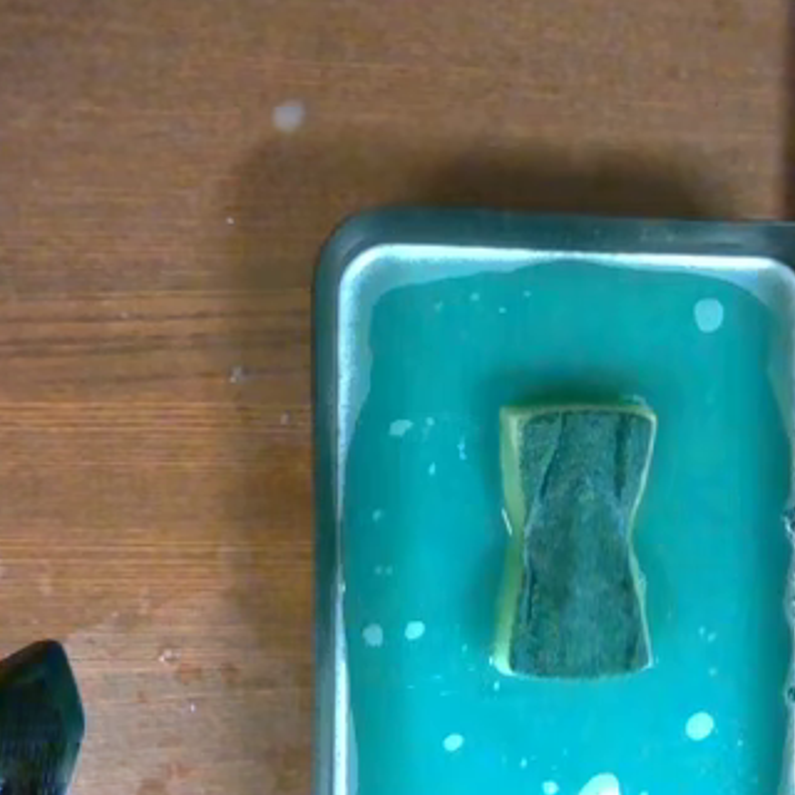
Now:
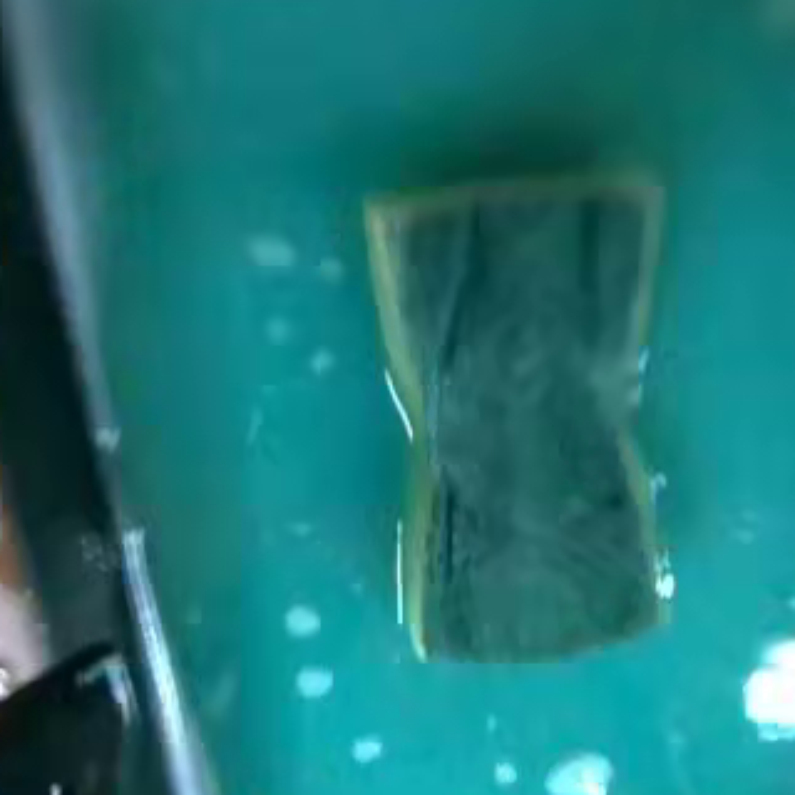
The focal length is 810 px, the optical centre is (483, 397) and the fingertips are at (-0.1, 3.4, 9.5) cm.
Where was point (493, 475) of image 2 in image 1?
[559, 560]
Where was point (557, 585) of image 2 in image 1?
[592, 630]
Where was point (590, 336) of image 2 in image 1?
[618, 488]
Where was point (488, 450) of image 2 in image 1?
[558, 545]
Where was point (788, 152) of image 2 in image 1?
[732, 401]
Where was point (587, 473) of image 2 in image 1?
[611, 565]
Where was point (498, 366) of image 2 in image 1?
[569, 498]
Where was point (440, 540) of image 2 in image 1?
[525, 598]
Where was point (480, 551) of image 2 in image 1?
[547, 606]
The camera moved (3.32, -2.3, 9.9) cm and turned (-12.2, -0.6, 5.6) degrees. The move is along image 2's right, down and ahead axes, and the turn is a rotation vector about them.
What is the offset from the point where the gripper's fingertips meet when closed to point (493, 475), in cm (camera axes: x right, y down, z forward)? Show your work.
In image 1: (559, 560)
Lens distortion: small
With the camera's turn undone = (559, 560) rotated by (12.2, 0.6, -5.6) degrees = (573, 377)
Disparity in y = 377 − 475 = -98 px
Pixels from centre = 377 − 397 = -20 px
Depth = (focal length × move down − pixels from centre × move ahead) / disparity = (810 × (-2.3) − (-20) × 9.9) / (-98) = (-1863 − (-198)) / (-98) = -1665 / (-98) = 17.0 cm
Right of the camera = (x − centre x) × depth / focal length = (493 − 483) × 17.0 / 810 = 0.2 cm
Down from the camera = (y − centre y) × depth / focal length = (475 − 397) × 17.0 / 810 = 1.6 cm
Offset = (right, down, depth) − fingertips = (0.2, 1.6, 17.0) − (-0.1, 3.4, 9.5) = (0.3, -1.8, 7.5) cm
Would closing now pinch that exact spot? no
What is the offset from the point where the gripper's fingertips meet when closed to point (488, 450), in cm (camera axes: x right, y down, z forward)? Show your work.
In image 1: (558, 545)
Lens distortion: small
With the camera's turn undone = (558, 545) rotated by (12.2, 0.6, -5.6) degrees = (571, 363)
Disparity in y = 363 − 450 = -87 px
Pixels from centre = 363 − 397 = -34 px
Depth = (focal length × move down − pixels from centre × move ahead) / disparity = (810 × (-2.3) − (-34) × 9.9) / (-87) = (-1863 − (-336.6)) / (-87) = -1526.4 / (-87) = 17.5 cm
Right of the camera = (x − centre x) × depth / focal length = (488 − 483) × 17.5 / 810 = 0.1 cm
Down from the camera = (y − centre y) × depth / focal length = (450 − 397) × 17.5 / 810 = 1.1 cm
Offset = (right, down, depth) − fingertips = (0.1, 1.1, 17.5) − (-0.1, 3.4, 9.5) = (0.2, -2.3, 8.0) cm
Would closing now pinch that exact spot? no
